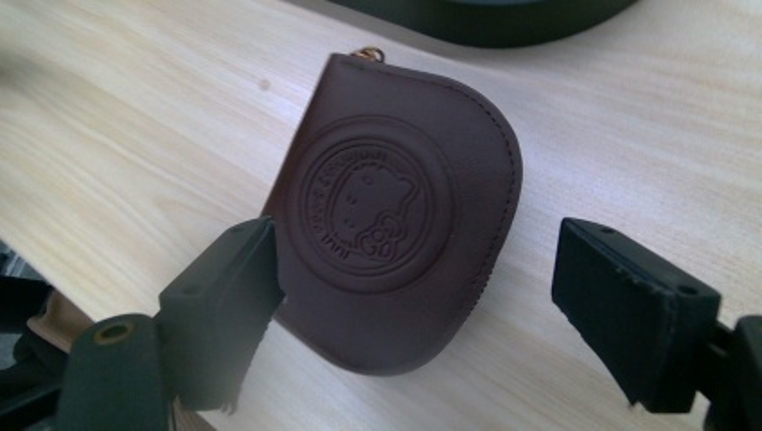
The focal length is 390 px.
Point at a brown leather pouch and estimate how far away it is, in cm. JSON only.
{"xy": [392, 202], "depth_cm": 13.6}
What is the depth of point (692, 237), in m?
0.138
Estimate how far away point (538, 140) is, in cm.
15.6
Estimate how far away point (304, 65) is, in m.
0.190
